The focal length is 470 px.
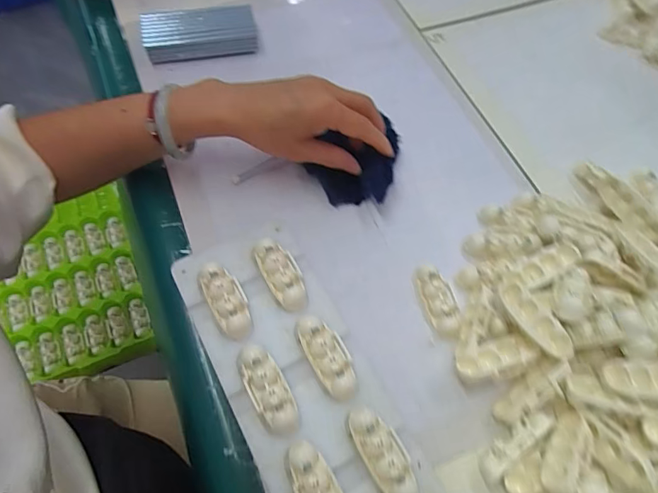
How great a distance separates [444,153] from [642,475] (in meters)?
0.316

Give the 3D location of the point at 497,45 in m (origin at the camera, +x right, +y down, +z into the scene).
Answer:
(0.200, -0.240, 0.556)

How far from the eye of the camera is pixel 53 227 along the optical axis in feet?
2.325

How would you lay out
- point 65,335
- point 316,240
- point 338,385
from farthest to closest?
1. point 65,335
2. point 316,240
3. point 338,385

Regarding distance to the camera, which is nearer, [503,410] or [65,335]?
[503,410]

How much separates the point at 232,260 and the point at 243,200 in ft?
0.229

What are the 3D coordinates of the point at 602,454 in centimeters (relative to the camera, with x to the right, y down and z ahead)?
(18.3, 14.0, 32.1)

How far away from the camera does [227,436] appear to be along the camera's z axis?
32.9 centimetres

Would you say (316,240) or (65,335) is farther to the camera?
(65,335)

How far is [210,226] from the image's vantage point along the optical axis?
39.3 centimetres

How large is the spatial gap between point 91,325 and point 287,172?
412 mm

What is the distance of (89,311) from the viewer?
65.7 cm

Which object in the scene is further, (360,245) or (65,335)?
(65,335)

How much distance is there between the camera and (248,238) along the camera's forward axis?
37.8 centimetres

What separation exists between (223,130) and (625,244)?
33.0 cm

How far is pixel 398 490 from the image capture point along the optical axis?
291mm

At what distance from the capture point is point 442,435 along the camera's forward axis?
338mm

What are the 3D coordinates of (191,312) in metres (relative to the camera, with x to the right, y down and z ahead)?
(-0.104, 0.050, 0.350)

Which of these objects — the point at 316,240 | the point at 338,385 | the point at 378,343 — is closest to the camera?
the point at 338,385

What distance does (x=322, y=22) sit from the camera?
53.5 cm

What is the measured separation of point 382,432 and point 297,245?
15.7 cm

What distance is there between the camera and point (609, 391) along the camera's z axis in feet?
1.071

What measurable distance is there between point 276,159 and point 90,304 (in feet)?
1.317
